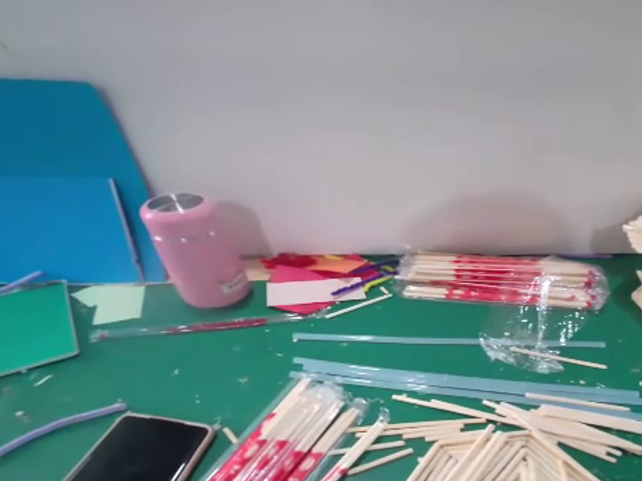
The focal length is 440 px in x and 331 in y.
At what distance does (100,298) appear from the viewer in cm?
50.7

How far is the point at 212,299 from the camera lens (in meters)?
0.461

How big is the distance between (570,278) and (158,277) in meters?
0.464

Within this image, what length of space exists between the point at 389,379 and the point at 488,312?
144 mm

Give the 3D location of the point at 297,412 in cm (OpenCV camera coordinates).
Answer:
(-1.8, 17.6, 31.8)

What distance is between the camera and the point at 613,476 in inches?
9.72

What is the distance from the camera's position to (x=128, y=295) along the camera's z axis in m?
0.510

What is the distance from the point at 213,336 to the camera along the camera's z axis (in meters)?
0.433

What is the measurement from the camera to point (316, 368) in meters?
0.369

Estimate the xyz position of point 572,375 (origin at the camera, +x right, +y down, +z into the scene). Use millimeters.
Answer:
(223, 157, 338)

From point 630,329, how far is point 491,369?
0.552ft

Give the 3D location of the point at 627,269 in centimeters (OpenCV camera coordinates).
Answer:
(39.1, 4.6, 50.3)

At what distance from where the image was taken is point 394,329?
413mm

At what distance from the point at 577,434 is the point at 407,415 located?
0.132 metres

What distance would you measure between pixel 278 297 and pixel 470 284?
21.0cm

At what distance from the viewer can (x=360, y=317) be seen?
43.5 centimetres

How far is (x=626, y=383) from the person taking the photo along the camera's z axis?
324 mm
